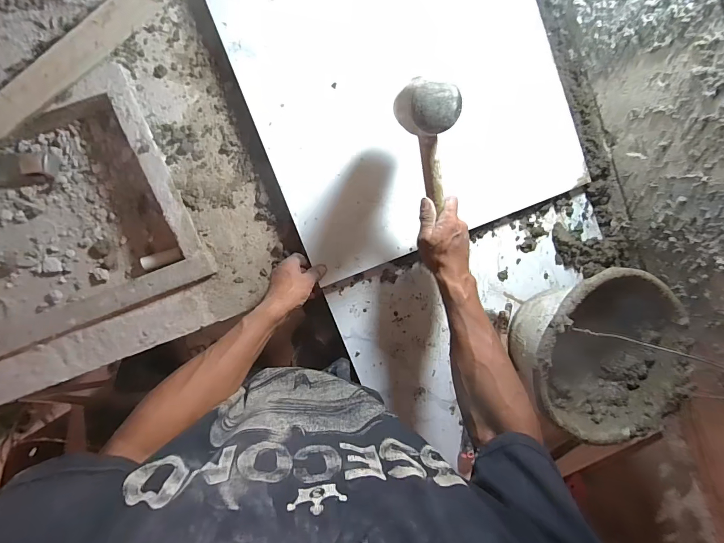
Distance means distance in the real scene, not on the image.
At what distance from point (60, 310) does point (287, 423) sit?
1.485 ft

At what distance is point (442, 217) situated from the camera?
1.667 feet

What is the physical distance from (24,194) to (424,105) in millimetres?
645

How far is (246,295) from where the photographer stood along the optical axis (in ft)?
1.978

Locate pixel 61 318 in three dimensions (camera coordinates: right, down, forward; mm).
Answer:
(-462, 72, 557)

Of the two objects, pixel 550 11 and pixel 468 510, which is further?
pixel 550 11

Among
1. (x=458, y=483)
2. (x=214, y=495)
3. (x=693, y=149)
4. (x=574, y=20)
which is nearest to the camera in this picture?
(x=214, y=495)

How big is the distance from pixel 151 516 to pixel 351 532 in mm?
130

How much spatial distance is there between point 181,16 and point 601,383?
87.8 cm

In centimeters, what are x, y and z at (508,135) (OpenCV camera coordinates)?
(24.5, -22.9, 60.8)

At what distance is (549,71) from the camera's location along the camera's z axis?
0.598 meters

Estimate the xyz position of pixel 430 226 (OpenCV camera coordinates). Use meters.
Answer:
(0.096, -0.064, 0.511)

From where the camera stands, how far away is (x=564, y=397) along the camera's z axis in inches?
21.71

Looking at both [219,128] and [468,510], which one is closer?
[468,510]

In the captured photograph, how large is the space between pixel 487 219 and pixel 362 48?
33.9 cm

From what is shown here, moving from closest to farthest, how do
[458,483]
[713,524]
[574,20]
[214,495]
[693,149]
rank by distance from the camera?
[214,495] < [458,483] < [693,149] < [574,20] < [713,524]

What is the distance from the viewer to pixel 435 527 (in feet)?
0.805

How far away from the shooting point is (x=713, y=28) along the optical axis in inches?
16.36

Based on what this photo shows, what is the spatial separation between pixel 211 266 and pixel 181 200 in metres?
0.113

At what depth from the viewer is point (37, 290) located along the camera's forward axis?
60.3 centimetres

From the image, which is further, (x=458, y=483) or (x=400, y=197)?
(x=400, y=197)

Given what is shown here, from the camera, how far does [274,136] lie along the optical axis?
566mm

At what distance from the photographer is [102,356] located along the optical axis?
58.5cm
